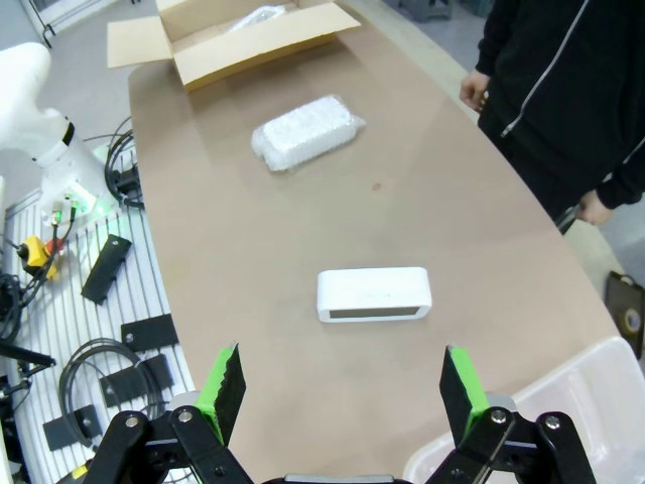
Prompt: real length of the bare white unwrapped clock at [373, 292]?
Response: Around 0.133 m

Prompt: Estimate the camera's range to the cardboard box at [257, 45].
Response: Around 0.573 m

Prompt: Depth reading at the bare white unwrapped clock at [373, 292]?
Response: Around 0.414 m

